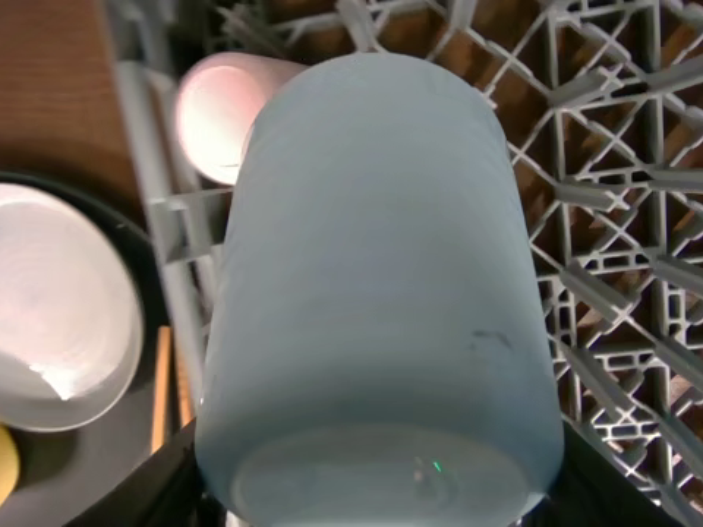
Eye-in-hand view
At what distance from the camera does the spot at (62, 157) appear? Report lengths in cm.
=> The depth is 34.4 cm.
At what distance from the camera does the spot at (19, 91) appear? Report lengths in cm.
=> Its depth is about 34.0 cm.
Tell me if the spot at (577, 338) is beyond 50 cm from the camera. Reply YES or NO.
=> NO.
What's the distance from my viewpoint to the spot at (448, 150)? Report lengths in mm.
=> Maybe 91 mm.
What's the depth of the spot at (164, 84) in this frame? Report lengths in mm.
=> I'd say 237 mm.
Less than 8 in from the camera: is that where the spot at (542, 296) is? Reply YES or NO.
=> NO.
